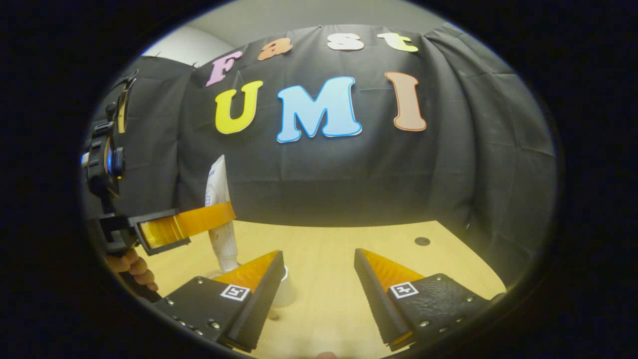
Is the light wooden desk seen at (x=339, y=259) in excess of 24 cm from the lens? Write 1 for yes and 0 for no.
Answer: 1
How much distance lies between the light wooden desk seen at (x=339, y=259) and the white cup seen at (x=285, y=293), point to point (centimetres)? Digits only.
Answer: 16.8
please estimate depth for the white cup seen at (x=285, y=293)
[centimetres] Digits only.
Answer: 24.1
